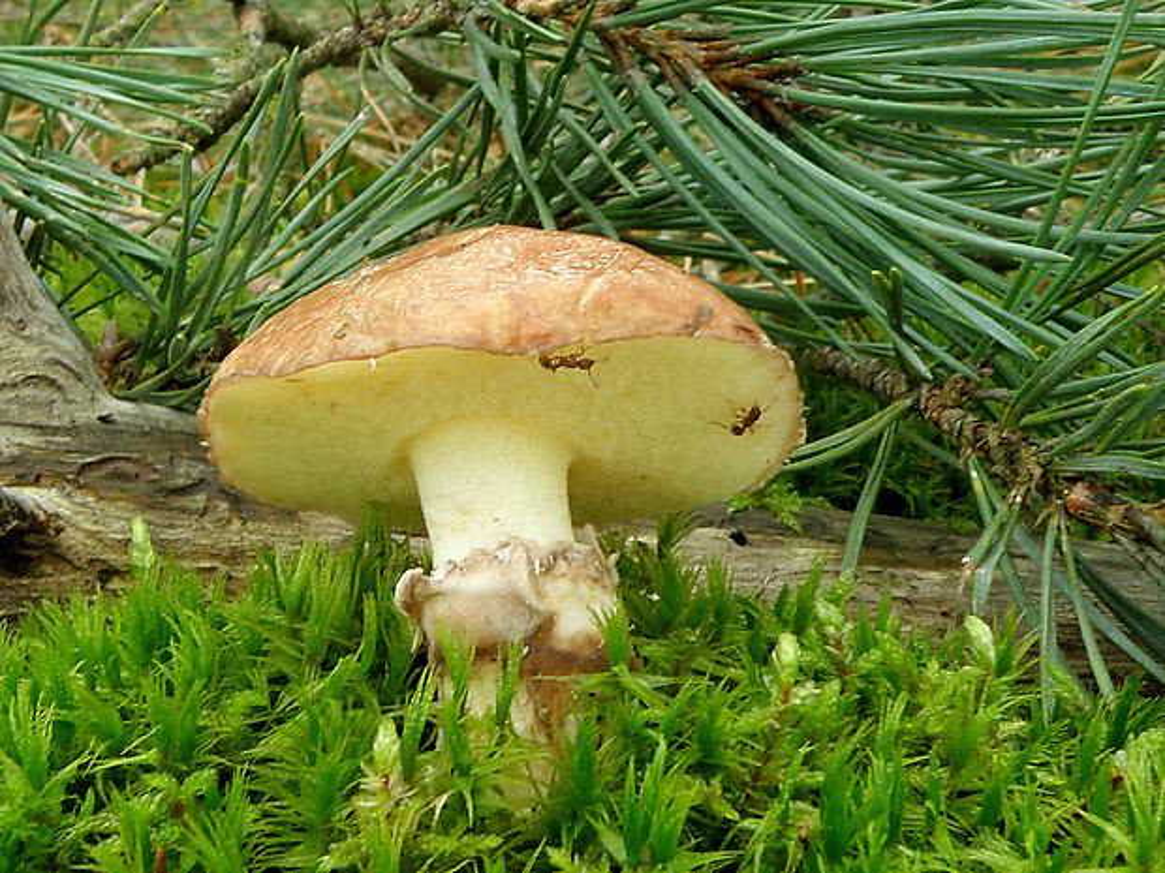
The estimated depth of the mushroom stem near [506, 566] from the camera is 195 mm.
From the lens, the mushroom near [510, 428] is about 202 mm away.
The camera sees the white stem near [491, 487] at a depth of 201 mm.
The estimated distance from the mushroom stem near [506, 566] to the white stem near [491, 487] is 12 mm.
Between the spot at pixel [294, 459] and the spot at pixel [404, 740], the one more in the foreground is the spot at pixel [404, 740].
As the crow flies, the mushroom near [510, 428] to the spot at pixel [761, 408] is 33 mm.
